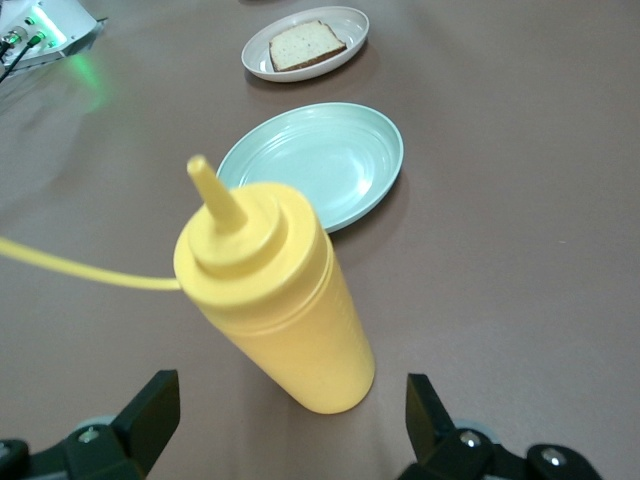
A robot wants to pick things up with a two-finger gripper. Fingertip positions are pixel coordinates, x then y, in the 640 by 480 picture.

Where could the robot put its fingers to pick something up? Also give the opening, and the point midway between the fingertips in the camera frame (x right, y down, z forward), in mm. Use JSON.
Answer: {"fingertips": [[170, 277], [308, 192]], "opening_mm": 60, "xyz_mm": [-30, -3, 144]}

